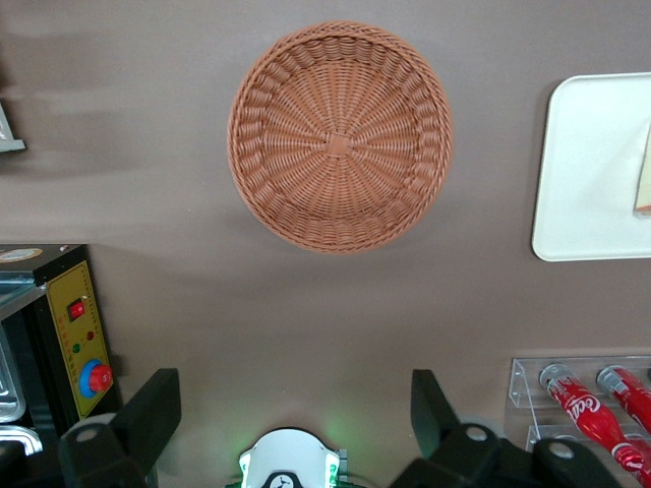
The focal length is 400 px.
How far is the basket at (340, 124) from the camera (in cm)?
51.0
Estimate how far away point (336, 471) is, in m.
0.734
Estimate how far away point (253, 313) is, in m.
0.651
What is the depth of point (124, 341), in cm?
67.0
